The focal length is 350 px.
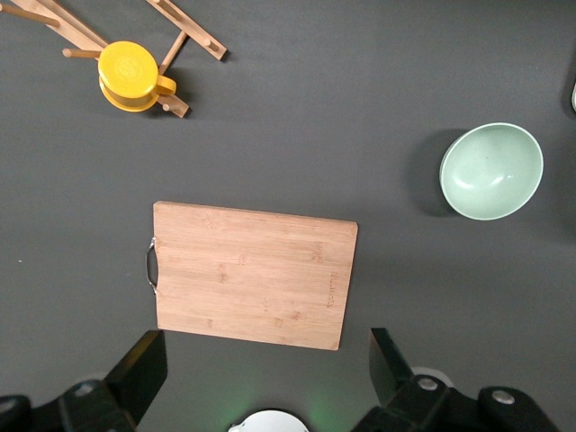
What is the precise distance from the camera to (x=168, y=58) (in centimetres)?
50.4

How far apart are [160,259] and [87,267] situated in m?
0.15

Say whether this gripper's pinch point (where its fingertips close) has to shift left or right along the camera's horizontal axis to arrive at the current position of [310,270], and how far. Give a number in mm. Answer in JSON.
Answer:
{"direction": "right", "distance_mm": 44}

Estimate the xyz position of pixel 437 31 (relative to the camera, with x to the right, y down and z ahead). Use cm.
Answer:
(20.3, -26.1, 47.7)

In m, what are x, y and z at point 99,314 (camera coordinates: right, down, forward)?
(-0.359, 0.178, 0.649)

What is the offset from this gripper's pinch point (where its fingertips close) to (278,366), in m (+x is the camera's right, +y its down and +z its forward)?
(-0.013, 0.215, 0.491)

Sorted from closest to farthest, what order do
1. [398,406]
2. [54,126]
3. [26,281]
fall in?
[398,406], [54,126], [26,281]

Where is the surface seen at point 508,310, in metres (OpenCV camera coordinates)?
(0.373, 0.156, 0.591)

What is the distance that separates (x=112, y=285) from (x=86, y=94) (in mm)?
327

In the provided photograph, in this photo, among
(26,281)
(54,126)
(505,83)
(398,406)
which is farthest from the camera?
(26,281)

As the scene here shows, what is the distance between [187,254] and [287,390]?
0.33 m

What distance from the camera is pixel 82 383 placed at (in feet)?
0.35

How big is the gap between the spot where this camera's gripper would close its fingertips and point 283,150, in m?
0.41

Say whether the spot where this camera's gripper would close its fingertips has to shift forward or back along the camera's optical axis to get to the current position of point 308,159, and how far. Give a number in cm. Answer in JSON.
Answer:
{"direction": "forward", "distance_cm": 37.6}

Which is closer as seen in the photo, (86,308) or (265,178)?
(265,178)

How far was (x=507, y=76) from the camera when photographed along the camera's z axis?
1.601 feet

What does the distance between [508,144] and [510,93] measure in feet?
0.24

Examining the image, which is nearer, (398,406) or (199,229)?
(398,406)

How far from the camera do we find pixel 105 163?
56.3 cm

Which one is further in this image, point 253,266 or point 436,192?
point 253,266

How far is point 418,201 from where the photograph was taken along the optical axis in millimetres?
548

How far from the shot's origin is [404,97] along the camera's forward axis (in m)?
0.51

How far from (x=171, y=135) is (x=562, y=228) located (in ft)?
2.07

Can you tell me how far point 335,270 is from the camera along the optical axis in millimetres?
577

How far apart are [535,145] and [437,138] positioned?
0.408 ft

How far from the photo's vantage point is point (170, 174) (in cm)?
56.2

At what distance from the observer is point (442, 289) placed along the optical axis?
1.928 ft
